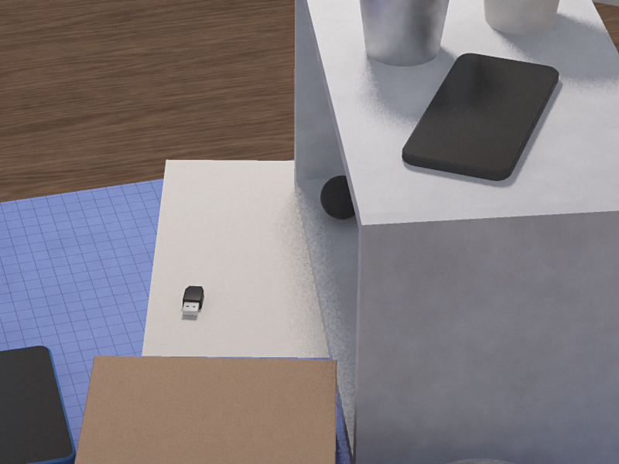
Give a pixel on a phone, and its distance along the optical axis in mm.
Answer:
(481, 117), 1385 mm

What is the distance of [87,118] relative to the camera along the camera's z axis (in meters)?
3.54

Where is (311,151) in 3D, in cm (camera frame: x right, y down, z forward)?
(0.2, -7.0, 171.3)

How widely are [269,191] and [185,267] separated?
138 mm

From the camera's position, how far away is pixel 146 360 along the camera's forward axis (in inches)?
56.03

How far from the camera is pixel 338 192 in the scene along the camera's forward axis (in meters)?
1.65

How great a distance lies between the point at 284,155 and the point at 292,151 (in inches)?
0.74

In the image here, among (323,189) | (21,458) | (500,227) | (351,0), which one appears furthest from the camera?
(323,189)

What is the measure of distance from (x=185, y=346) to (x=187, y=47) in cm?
227.4

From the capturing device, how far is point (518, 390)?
1.38 meters

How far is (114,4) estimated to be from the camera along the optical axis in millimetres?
3922

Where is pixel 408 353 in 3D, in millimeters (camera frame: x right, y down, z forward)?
(67, 83, 1345)

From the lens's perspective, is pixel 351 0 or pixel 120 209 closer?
pixel 351 0

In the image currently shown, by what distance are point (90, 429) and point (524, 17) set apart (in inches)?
17.93

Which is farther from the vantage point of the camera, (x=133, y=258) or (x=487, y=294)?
(x=133, y=258)

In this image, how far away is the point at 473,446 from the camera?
4.586 feet

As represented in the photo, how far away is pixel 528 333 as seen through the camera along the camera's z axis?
4.421 ft

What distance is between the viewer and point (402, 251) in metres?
1.30
